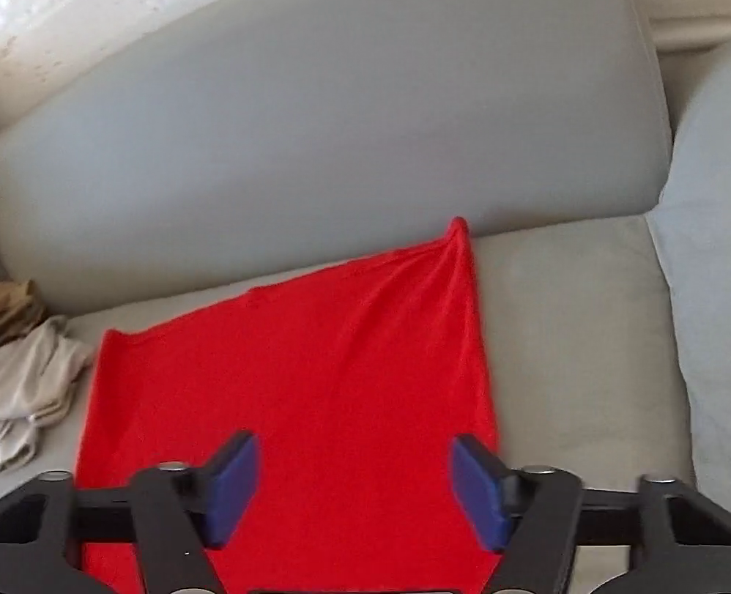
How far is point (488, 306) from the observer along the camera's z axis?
0.395 metres

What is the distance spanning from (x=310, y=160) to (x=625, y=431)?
13.53 inches

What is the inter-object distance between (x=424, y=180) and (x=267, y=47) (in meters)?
0.184

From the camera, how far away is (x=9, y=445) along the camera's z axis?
48.5 centimetres

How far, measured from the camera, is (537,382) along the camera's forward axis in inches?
13.28

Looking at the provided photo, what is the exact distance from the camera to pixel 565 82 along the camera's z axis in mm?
383

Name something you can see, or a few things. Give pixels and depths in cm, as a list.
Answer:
- backrest (348, 101): 44.6 cm
- shirt (333, 372): 40.4 cm

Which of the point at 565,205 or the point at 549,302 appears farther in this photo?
the point at 565,205

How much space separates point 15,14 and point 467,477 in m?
0.790

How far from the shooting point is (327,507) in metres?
0.331

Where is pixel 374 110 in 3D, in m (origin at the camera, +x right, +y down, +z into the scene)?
(0.008, -0.157, 0.444)

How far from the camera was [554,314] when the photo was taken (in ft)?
1.204

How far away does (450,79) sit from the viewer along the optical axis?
1.352 feet

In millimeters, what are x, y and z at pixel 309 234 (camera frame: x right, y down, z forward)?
(-53, -59, 514)

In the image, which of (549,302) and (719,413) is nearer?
(719,413)

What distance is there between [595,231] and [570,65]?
0.433ft

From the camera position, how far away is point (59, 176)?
1.954 ft

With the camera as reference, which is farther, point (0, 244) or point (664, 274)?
point (0, 244)
